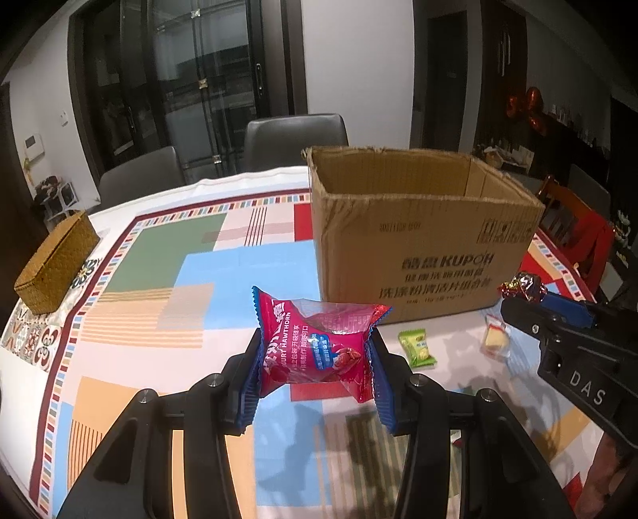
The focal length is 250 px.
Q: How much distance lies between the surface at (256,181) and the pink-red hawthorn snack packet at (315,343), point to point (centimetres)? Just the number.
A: 56.0
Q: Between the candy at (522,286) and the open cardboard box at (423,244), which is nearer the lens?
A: candy
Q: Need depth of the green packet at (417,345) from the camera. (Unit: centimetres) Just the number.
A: 22.5
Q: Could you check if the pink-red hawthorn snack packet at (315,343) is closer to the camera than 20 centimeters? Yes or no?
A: yes
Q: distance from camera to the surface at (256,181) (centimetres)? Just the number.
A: 57.1
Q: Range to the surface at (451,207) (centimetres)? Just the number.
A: 15.8
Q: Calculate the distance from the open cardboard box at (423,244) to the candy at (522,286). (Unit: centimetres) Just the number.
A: 8.6
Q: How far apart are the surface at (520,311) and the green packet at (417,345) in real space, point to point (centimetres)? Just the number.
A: 12.8
